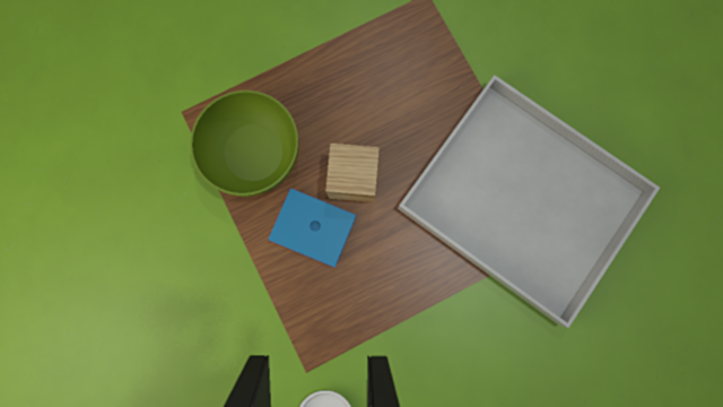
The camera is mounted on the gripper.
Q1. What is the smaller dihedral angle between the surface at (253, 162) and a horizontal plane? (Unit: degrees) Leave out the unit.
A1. 0

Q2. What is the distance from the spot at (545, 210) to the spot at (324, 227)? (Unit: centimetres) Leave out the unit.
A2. 23.6

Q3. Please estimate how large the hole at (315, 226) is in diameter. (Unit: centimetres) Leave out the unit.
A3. 1.1

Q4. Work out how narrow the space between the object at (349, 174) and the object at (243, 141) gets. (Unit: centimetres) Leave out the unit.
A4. 3.3

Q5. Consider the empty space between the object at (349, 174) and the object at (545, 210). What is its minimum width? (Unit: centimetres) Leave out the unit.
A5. 2.7

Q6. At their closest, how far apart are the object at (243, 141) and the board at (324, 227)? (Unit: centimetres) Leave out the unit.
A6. 1.4

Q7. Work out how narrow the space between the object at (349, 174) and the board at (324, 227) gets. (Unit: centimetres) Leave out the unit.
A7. 0.6

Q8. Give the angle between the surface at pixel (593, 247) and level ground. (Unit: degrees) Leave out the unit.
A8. 0

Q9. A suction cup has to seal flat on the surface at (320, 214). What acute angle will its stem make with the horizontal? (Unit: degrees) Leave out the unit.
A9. 89

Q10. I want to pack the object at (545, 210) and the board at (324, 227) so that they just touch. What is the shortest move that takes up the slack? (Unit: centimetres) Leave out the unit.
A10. 4.5

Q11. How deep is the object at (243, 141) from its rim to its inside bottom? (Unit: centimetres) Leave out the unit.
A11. 4.2

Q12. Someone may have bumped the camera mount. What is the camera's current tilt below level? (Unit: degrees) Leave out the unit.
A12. 82

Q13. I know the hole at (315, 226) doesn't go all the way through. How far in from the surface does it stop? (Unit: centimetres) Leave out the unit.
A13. 0.7

